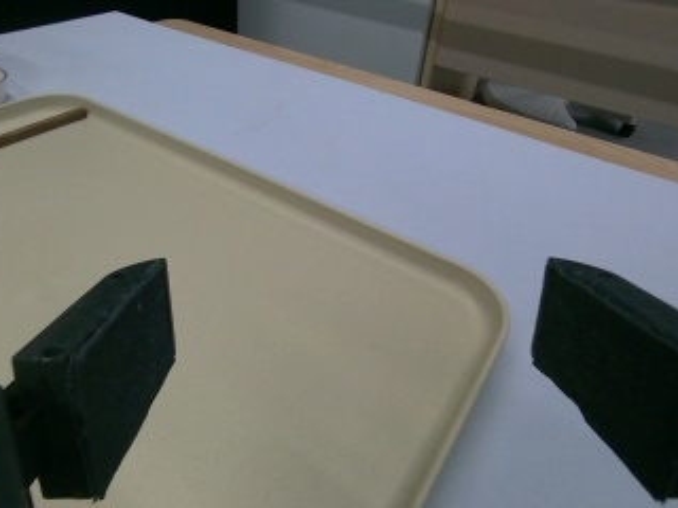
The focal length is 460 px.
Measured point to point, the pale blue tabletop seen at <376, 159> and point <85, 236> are 20 cm apart.
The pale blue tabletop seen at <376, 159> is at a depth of 34 cm.
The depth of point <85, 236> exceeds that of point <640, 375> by 17 cm.
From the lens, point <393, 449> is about 17 cm away.
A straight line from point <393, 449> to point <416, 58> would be 144 cm long.
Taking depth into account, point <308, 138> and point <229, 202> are 11 cm apart.
